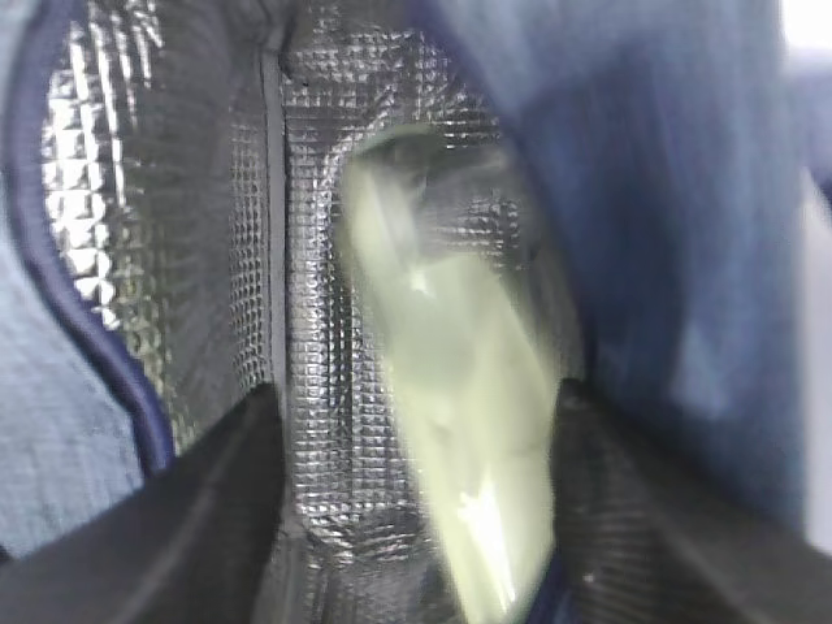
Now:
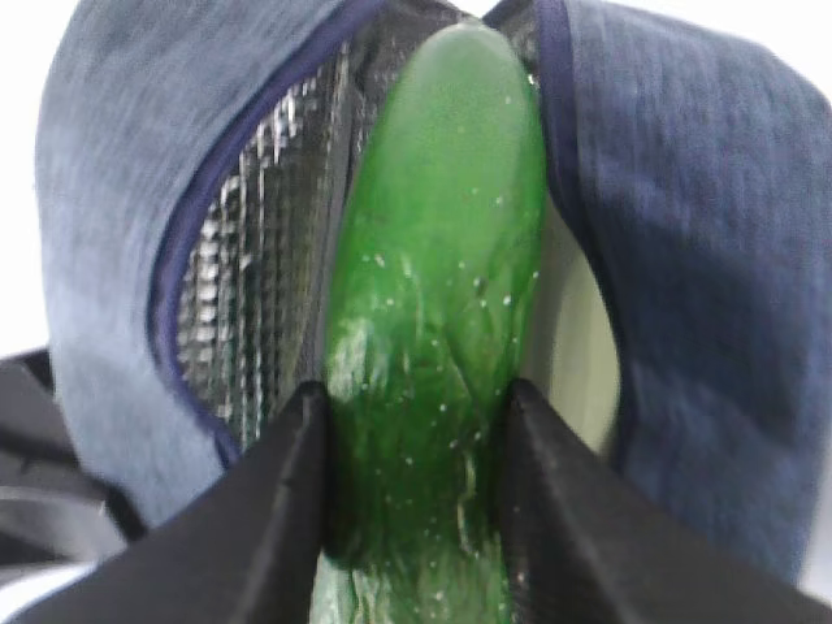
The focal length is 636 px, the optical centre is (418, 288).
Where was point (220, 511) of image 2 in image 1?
on the gripper
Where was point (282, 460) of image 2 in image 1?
on the gripper
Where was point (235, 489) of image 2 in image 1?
on the gripper
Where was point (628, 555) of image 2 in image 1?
on the gripper
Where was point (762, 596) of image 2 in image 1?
on the gripper
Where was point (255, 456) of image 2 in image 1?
on the gripper
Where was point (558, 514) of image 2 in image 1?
on the gripper
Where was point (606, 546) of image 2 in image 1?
on the gripper
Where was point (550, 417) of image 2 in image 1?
on the gripper
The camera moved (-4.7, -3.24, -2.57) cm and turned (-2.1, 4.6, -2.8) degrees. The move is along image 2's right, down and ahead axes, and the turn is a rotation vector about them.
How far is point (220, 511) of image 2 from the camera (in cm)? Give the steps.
In image 1: it moves with the camera, so can't triangulate
Depth by eye ≈ 7.8 cm
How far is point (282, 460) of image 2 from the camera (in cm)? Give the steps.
In image 1: it moves with the camera, so can't triangulate
Depth by eye ≈ 9.0 cm
